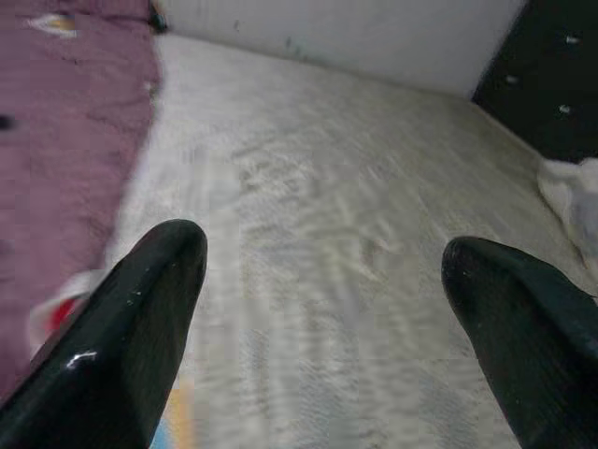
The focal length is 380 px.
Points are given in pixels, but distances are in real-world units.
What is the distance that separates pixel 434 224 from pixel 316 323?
380 millimetres

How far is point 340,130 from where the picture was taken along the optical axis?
967mm

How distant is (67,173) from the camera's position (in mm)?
535

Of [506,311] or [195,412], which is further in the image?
[195,412]

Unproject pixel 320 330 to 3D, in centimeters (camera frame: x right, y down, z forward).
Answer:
(2.3, 13.1, 47.5)

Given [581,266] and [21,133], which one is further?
[581,266]

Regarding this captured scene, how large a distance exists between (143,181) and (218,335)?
1.004 ft

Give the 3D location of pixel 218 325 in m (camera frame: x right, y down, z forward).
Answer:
(-0.098, 0.117, 0.443)

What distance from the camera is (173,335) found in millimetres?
81

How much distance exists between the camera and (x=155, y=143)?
69.7 centimetres

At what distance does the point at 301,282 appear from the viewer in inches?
20.84

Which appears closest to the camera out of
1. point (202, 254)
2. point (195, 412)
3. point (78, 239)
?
point (202, 254)

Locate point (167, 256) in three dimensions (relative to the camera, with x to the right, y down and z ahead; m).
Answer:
(-0.028, 0.006, 0.078)

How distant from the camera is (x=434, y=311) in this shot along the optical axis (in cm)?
55.8

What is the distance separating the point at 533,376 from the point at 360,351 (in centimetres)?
42.1

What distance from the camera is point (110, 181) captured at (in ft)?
1.831

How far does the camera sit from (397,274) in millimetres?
598

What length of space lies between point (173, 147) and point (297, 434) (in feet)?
1.756

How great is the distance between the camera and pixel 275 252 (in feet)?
1.844

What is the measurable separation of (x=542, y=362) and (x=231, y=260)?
1.580ft

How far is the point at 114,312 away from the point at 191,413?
351mm

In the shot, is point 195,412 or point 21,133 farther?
point 21,133

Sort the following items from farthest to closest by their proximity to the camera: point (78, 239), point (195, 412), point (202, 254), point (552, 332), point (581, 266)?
point (581, 266) > point (78, 239) > point (195, 412) > point (202, 254) > point (552, 332)
